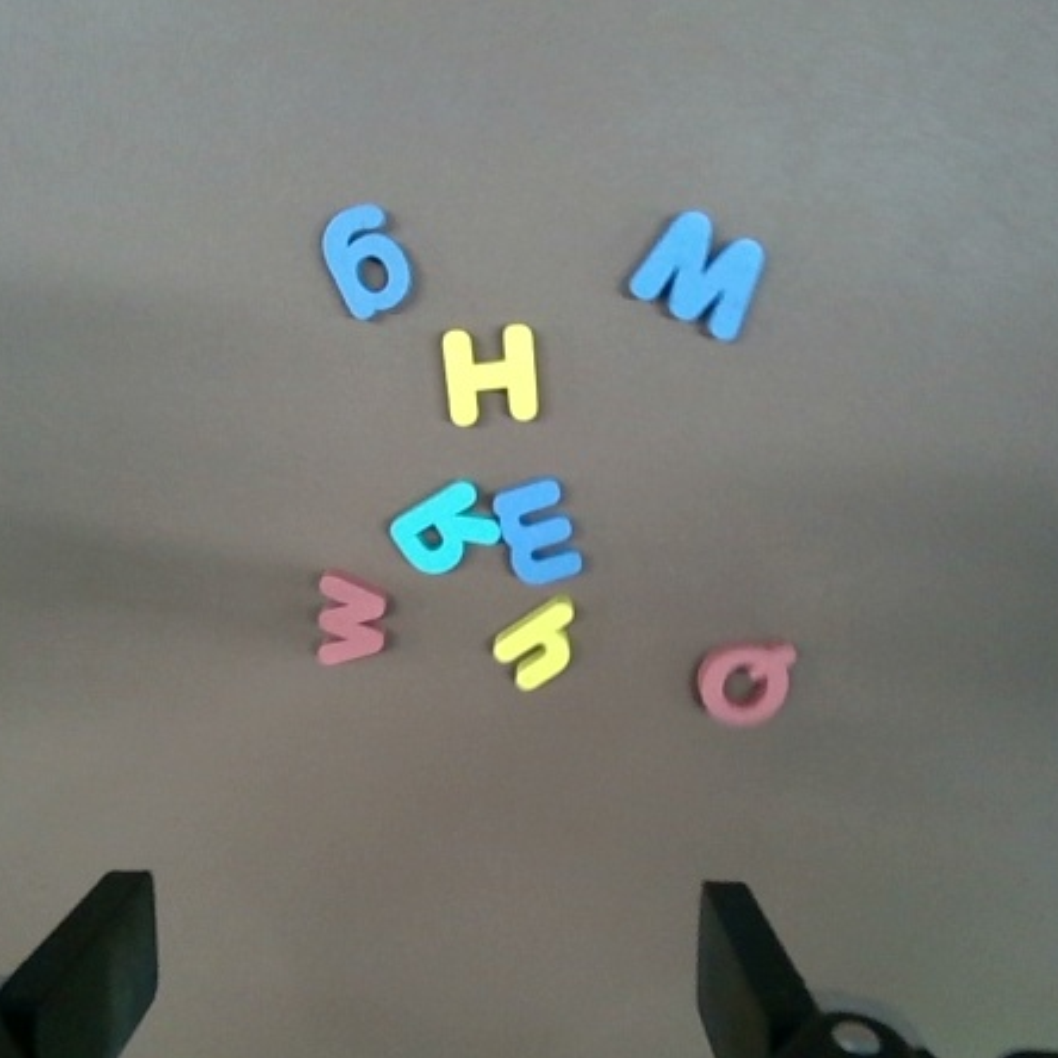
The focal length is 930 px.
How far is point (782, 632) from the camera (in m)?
0.350
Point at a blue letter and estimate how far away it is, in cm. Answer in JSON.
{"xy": [720, 284], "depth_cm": 29.9}
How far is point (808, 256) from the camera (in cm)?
30.3
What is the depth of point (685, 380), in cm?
31.8
